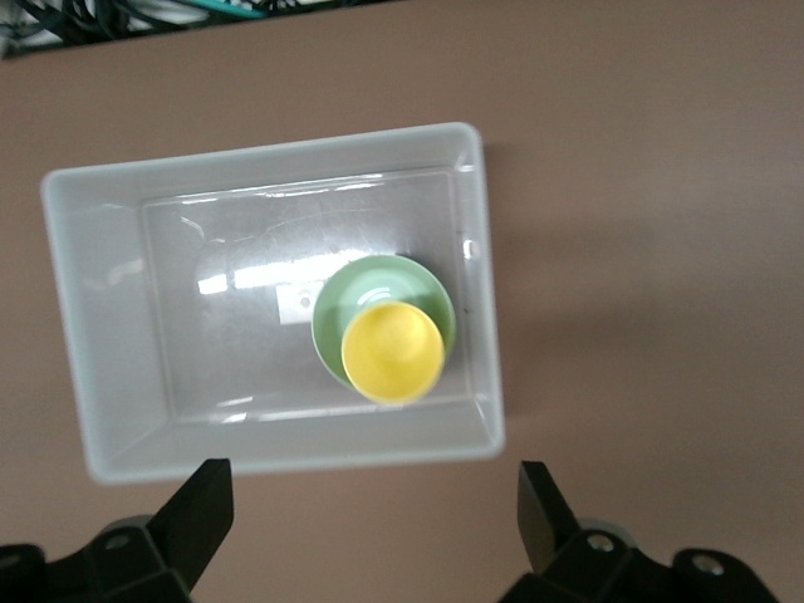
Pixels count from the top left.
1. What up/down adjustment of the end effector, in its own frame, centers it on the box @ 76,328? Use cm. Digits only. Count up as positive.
2.7
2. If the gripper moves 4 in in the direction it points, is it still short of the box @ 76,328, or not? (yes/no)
Yes.
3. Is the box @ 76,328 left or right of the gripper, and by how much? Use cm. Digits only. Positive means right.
-24.3
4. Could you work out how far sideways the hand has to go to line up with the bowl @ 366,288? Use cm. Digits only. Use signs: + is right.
-2.7
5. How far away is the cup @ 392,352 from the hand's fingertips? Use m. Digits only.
0.216
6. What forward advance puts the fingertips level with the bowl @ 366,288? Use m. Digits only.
0.293
